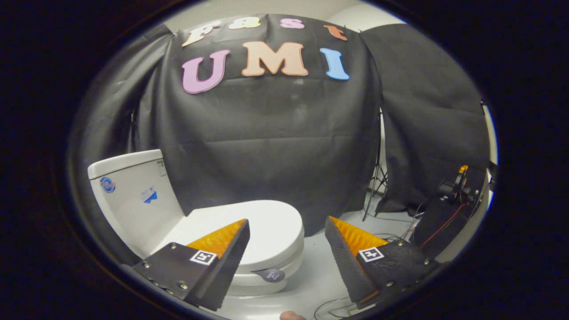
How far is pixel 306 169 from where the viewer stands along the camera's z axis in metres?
0.72

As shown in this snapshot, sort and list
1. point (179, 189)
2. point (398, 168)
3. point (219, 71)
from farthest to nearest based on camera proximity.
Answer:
point (398, 168)
point (179, 189)
point (219, 71)

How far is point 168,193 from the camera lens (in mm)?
380

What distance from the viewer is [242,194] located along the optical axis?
719mm

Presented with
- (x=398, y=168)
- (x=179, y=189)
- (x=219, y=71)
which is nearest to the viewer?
(x=219, y=71)

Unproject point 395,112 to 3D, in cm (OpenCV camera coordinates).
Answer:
(71.3, -40.9, 71.0)

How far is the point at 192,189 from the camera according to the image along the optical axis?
68.7 centimetres

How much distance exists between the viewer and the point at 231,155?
0.67m

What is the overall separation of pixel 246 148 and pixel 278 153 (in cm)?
15.8

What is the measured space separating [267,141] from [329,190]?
0.45 metres

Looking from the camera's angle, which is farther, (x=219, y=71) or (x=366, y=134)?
(x=366, y=134)

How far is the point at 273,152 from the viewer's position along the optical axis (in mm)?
687

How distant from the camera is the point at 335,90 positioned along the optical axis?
26.43 inches

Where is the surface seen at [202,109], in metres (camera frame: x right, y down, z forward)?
(-0.440, -0.337, 0.607)

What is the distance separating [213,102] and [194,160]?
14.10 inches

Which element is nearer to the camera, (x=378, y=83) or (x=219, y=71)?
(x=219, y=71)

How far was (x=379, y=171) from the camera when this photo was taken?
92.7cm

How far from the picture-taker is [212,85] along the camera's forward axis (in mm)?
585

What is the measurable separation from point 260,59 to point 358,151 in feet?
2.64

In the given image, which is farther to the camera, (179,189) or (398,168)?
(398,168)

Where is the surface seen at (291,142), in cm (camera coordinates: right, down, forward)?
(1.8, -12.6, 68.6)

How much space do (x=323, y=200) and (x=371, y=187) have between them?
47.4cm

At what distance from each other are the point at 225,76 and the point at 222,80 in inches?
1.05
